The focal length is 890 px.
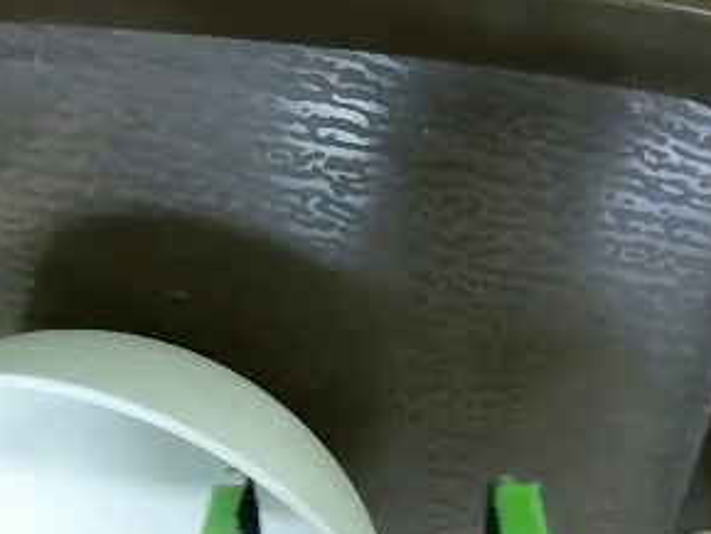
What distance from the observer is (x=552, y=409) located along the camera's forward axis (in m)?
0.17

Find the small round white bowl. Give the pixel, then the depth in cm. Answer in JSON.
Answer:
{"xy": [33, 515], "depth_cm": 17.2}

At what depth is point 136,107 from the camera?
0.16 metres

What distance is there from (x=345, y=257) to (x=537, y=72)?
48mm

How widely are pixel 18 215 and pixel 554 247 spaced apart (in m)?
0.10

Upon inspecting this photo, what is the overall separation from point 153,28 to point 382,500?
10.5cm

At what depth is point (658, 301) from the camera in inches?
6.30

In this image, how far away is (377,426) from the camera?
6.96 inches

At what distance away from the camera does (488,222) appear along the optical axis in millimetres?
158

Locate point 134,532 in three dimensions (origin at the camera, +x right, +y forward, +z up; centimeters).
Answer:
(-4.5, 17.4, -5.4)

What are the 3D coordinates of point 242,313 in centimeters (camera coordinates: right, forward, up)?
(-2.2, 17.0, -0.9)

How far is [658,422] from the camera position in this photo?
0.17 metres

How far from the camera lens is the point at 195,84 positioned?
6.06 inches

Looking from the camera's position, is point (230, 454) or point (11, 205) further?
point (11, 205)

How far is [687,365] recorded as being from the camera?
16.4 centimetres

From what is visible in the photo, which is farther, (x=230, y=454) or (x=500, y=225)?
(x=500, y=225)

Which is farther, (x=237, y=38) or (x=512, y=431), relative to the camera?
(x=512, y=431)

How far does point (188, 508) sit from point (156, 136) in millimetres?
72
